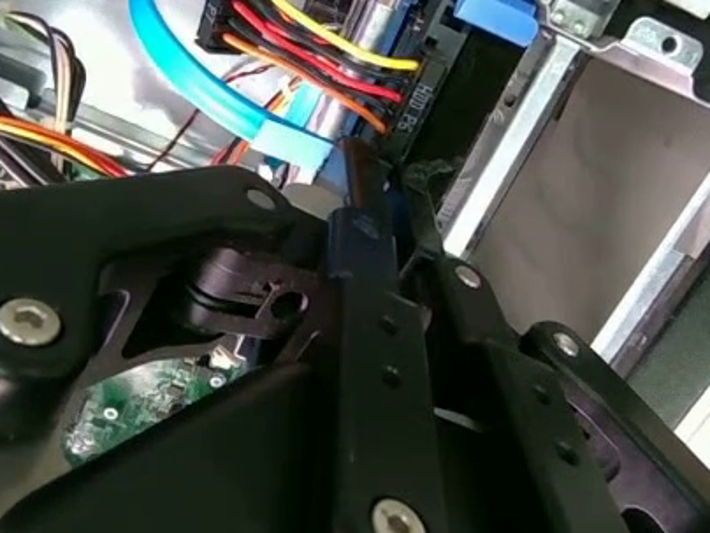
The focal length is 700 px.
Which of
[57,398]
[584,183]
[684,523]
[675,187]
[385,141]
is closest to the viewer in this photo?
[57,398]

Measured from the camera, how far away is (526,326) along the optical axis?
25.4 centimetres

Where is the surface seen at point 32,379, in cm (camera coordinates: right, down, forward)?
(-3.1, 1.1, 6.5)

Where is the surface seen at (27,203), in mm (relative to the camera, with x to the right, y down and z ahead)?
(-41, -8, 84)

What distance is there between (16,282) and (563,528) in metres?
0.06

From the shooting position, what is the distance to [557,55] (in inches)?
5.89

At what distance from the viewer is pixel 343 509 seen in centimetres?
6.5

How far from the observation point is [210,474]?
0.229 ft

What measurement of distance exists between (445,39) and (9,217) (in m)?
0.10

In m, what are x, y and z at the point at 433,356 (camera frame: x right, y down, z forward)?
(0.013, 0.014, 0.114)

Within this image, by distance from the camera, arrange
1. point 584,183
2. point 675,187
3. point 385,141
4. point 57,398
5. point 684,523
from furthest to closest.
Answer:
1. point 584,183
2. point 675,187
3. point 385,141
4. point 684,523
5. point 57,398

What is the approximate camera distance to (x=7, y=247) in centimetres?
7.6

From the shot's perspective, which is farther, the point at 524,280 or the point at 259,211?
the point at 524,280

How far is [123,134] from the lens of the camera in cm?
30.9

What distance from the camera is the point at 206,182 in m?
0.11

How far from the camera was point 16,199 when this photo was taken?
3.28 inches

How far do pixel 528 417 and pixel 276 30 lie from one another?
0.10 metres

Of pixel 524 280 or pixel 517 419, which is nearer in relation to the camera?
pixel 517 419

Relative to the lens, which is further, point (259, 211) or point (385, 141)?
point (385, 141)

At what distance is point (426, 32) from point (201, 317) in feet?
0.27

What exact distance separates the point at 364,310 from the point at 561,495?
0.110 feet

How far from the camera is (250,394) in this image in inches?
3.22

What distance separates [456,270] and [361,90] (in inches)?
1.92
